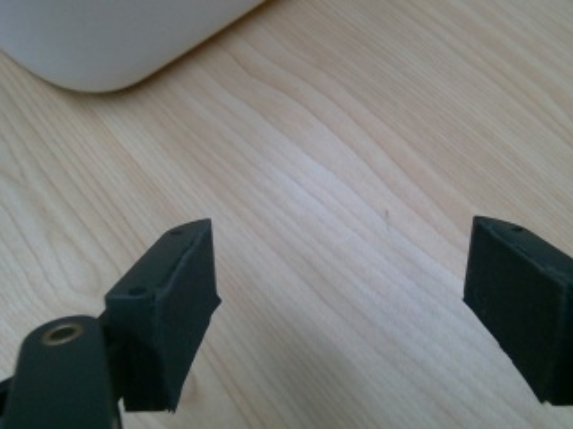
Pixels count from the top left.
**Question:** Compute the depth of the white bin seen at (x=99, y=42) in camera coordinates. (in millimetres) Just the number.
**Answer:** 161

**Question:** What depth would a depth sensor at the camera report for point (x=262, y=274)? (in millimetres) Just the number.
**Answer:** 149

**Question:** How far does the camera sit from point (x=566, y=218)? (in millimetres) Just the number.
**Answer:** 176

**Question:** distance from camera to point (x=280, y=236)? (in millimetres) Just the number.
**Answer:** 157

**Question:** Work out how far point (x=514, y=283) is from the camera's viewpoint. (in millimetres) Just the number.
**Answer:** 77

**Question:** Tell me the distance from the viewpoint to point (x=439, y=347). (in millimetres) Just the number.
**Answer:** 144

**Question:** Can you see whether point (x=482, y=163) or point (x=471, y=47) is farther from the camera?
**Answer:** point (x=471, y=47)

